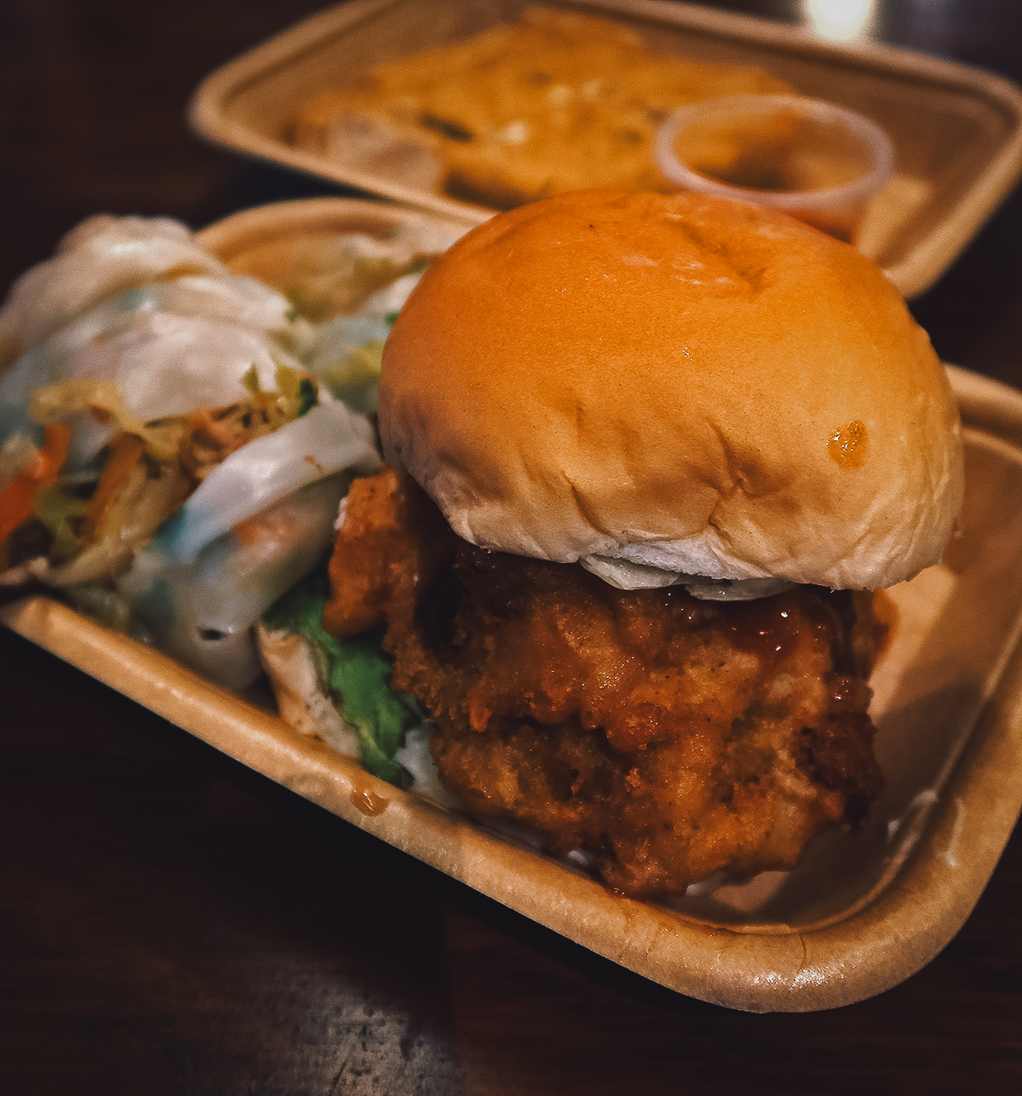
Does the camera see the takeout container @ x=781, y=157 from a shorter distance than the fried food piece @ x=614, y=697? No.
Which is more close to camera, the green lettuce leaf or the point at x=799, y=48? The green lettuce leaf.
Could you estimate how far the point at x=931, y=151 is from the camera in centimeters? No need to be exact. Approx. 39 centimetres.
